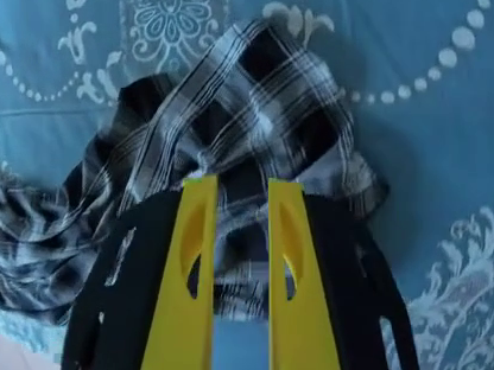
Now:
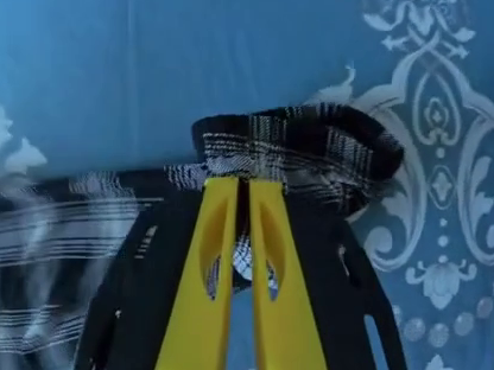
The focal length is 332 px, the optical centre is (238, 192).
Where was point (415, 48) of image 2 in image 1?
out of view
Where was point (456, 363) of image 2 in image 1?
out of view
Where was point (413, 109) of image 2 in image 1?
out of view
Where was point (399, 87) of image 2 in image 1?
out of view
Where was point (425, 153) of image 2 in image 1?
out of view
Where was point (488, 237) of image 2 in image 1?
out of view
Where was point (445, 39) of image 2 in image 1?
out of view
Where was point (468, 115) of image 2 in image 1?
out of view
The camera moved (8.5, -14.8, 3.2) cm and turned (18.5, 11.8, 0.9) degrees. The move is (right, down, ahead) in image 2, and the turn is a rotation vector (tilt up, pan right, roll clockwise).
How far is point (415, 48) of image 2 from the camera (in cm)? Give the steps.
In image 1: out of view, so can't triangulate
Estimated depth ≈ 19.3 cm
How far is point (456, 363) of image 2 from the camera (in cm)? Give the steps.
In image 1: out of view, so can't triangulate
Estimated depth ≈ 19.0 cm
